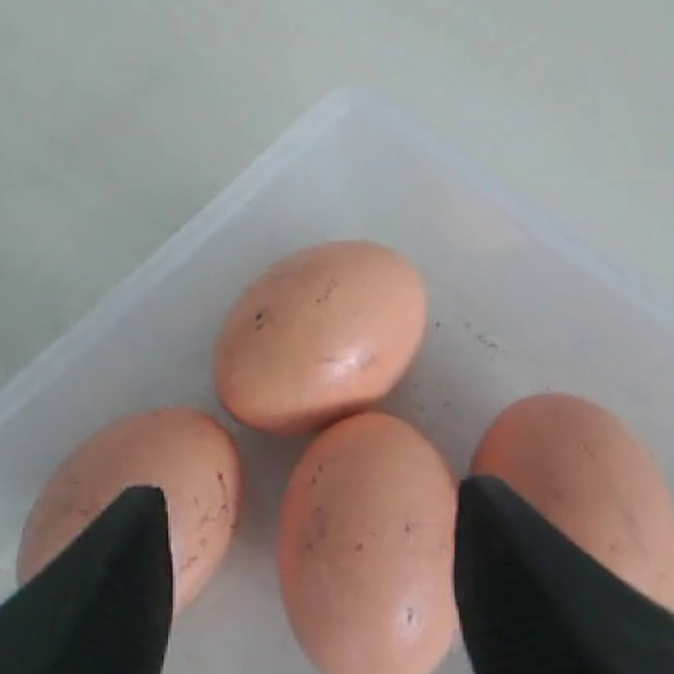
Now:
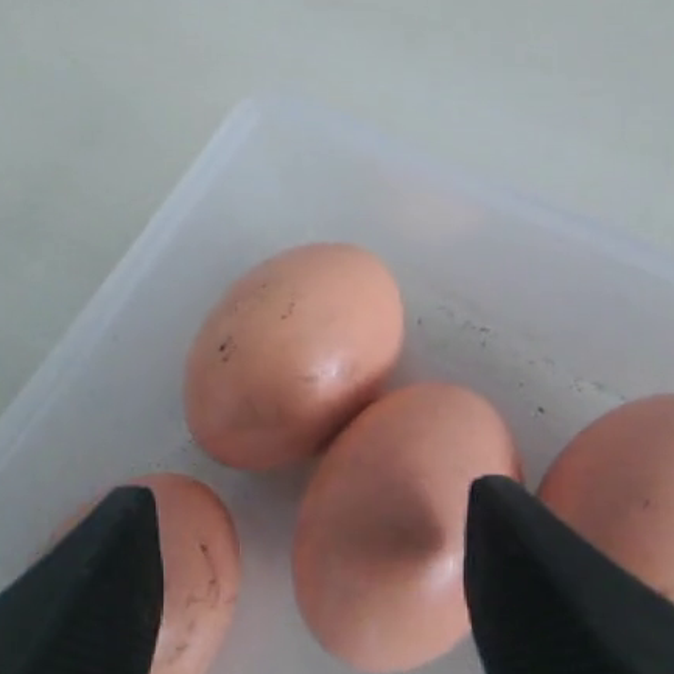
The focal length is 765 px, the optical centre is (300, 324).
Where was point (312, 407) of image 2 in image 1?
[326, 387]
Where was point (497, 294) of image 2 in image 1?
[509, 317]
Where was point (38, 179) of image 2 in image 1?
[102, 115]
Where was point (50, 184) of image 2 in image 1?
[113, 123]
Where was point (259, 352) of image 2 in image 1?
[290, 328]
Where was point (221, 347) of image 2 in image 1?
[257, 316]
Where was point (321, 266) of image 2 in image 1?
[361, 262]
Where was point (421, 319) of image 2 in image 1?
[435, 325]
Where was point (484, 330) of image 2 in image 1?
[491, 348]
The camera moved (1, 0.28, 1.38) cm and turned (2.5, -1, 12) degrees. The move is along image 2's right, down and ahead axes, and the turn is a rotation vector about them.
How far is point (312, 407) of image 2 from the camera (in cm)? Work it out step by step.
Match in image 1: (326, 387)
Lens distortion: small
Corrected for the turn = (326, 387) rotated by (-2.5, 1, -12) degrees = (356, 412)
Shift in x = 356 − 312 = 44 px
Pixels from centre = 356 − 300 = 56 px
Depth = (focal length × move right − pixels from centre × move ahead) ÷ shift = (765 × 1 − 56 × 1.38) ÷ 44 = (765 − 77.28) ÷ 44 = 687.72 ÷ 44 = 15.6 cm
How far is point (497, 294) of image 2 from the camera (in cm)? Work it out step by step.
Match in image 1: (509, 317)
Lens distortion: small
Corrected for the turn = (509, 317) rotated by (-2.5, 1, -12) degrees = (521, 305)
Shift in x = 521 − 497 = 24 px
Pixels from centre = 521 − 300 = 221 px
Depth = (focal length × move right − pixels from centre × move ahead) ÷ shift = (765 × 1 − 221 × 1.38) ÷ 24 = (765 − 304.98) ÷ 24 = 460.02 ÷ 24 = 19.2 cm
